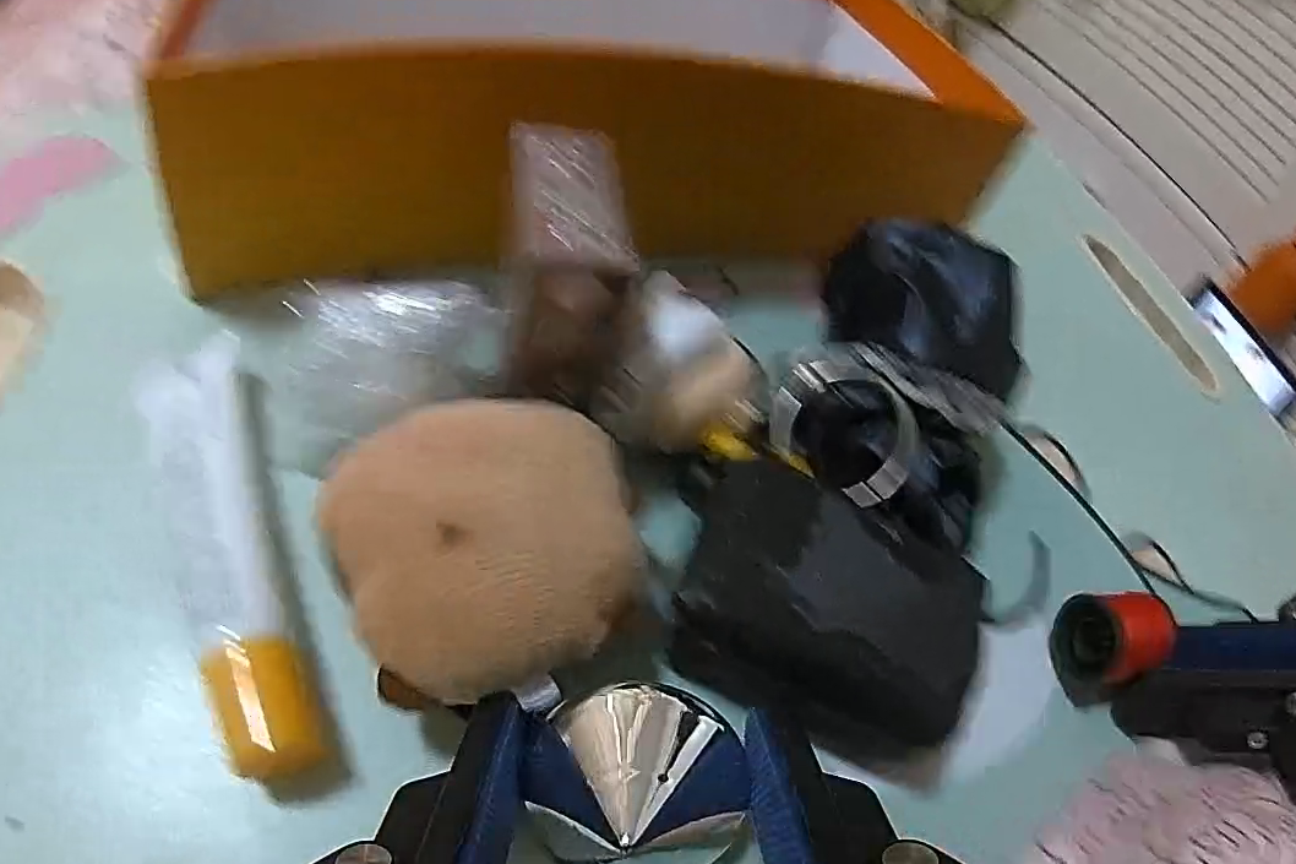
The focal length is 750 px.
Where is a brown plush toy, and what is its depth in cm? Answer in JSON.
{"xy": [479, 528], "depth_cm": 11.6}
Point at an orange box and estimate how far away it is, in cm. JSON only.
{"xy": [342, 75], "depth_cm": 12.0}
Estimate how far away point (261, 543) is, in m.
0.12
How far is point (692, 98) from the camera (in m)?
0.15
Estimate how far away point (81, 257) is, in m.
0.16
